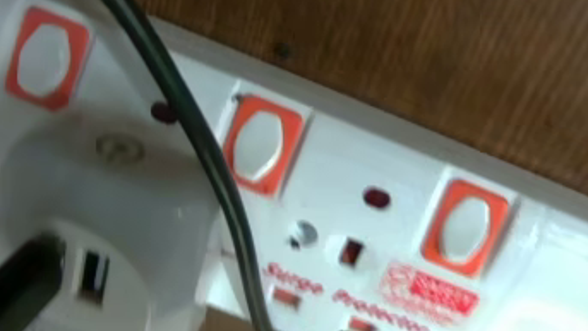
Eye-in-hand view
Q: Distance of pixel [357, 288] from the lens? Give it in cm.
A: The camera is 14.6 centimeters from pixel [357, 288].
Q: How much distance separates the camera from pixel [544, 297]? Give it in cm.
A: It's roughly 13.4 centimeters from the lens.
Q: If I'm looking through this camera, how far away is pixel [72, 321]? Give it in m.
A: That's 0.126 meters.
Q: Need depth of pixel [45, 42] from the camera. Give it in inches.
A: Around 5.5 inches.
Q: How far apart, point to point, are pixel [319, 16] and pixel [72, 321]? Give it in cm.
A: Roughly 9.1 centimeters in a straight line.
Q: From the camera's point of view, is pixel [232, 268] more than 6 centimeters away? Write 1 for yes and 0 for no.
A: 1
